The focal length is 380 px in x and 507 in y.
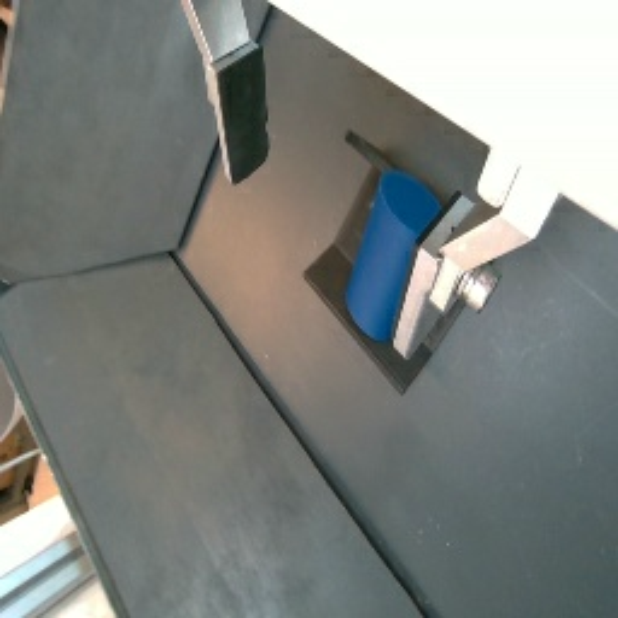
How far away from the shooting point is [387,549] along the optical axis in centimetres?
36.6

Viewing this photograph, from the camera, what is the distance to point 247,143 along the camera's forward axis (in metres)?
0.15

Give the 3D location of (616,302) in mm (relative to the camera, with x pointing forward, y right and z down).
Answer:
(261, 220, -3)

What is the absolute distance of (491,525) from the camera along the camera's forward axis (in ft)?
1.03

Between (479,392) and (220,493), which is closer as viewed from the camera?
(479,392)

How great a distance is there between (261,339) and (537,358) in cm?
26.5

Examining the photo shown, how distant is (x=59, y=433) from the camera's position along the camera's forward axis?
40.3 centimetres

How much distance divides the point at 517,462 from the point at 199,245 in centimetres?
37.4

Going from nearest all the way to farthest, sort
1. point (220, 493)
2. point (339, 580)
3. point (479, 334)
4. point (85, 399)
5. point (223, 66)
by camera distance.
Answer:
point (223, 66)
point (479, 334)
point (339, 580)
point (220, 493)
point (85, 399)

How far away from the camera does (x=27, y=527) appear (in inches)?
15.81

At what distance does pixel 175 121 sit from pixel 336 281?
9.03 inches

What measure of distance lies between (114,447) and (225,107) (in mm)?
349

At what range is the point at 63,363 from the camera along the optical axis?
17.03 inches

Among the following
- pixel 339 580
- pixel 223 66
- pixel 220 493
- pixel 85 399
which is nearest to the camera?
pixel 223 66

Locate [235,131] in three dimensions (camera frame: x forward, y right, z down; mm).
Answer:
(149, -26, -53)

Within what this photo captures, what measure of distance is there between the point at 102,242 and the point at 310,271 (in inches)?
11.09

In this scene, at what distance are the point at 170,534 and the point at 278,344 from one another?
17.8cm

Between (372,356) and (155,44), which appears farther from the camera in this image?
(155,44)

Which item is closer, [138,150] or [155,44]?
[155,44]

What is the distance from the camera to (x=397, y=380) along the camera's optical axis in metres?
0.31

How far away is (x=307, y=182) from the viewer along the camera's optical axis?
1.244 feet

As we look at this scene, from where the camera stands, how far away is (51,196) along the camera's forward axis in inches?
17.22

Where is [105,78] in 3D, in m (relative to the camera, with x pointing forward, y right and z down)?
(0.393, -0.207, -0.182)
